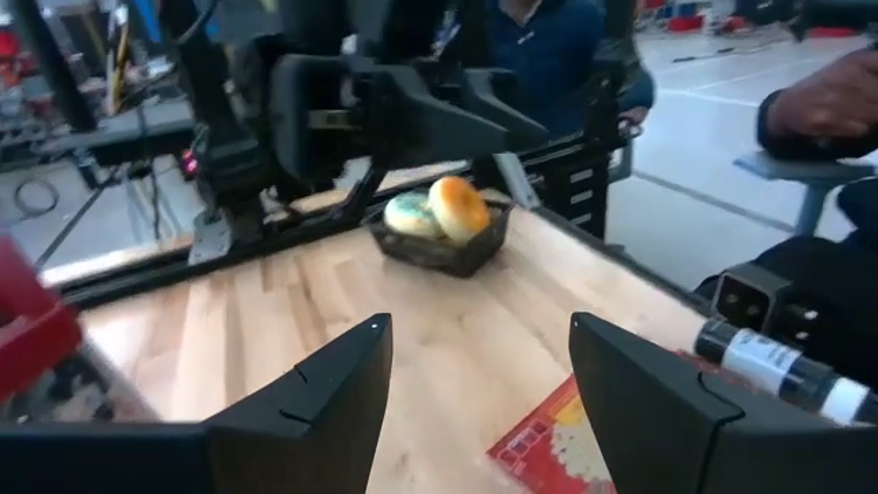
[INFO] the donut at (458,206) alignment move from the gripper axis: 0.005 m to the right and 0.063 m down.
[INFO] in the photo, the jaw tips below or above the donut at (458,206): Below.
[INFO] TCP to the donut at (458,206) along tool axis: 0.369 m.
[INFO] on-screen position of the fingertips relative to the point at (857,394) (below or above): Above.
